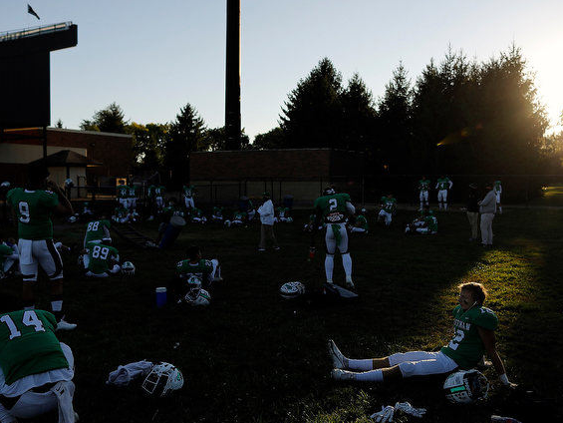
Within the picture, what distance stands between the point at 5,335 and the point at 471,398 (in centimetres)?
472

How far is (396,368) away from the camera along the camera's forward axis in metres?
5.23

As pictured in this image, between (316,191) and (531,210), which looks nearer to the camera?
(531,210)

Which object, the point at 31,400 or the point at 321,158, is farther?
the point at 321,158

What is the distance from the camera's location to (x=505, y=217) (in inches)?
985

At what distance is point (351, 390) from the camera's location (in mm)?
5137

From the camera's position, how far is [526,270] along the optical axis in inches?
461

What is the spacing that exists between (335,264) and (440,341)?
6.44 m

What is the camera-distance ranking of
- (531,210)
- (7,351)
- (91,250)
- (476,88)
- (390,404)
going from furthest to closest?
1. (476,88)
2. (531,210)
3. (91,250)
4. (390,404)
5. (7,351)

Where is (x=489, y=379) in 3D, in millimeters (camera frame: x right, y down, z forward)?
(2623, 2112, 5287)

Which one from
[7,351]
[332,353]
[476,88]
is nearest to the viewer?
[7,351]

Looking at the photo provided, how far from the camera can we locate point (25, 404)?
4.12 meters

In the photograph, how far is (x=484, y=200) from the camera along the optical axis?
601 inches

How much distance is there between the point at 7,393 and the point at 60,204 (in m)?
4.10

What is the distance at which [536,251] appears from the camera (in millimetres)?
14711

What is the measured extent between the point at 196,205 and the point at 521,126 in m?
28.0

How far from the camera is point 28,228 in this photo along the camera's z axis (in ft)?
23.9

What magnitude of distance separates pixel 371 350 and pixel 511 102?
36184mm

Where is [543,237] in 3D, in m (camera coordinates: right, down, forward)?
(11.22, 1.13, 17.98)

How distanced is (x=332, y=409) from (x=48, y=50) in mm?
41499

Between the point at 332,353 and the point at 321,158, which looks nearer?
the point at 332,353

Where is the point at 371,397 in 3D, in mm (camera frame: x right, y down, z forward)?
(1050, 2169, 4967)

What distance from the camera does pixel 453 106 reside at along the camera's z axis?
123 feet
